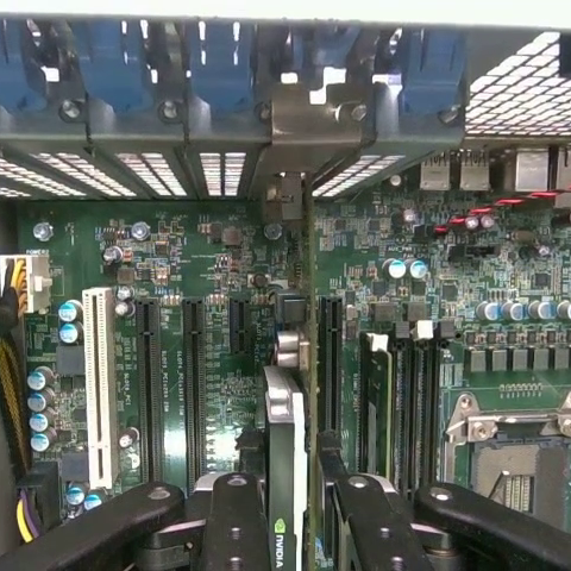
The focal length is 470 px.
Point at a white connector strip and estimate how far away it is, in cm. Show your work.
Location: (96, 297)
Edge pixels: (97, 288), (103, 488)
Size in the image = sqrt((103 - 97)^2 + (488 - 288)^2) = 200 px
Physical size ≈ 8.6 cm
Depth = focal length * physical size / size in the image = 470 * 8.6 / 200 = 20.2 cm
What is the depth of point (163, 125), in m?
0.101
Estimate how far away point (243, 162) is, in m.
0.127
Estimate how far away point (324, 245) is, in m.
0.214
